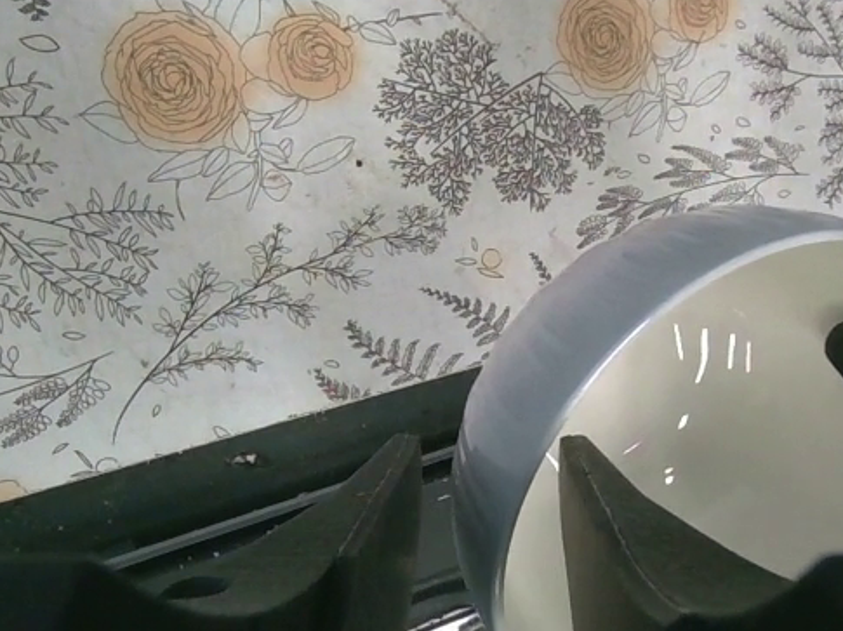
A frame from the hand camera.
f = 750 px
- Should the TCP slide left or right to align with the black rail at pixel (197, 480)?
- left
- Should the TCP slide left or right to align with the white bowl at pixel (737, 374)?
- right
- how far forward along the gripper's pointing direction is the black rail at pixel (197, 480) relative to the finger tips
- 4.6 cm
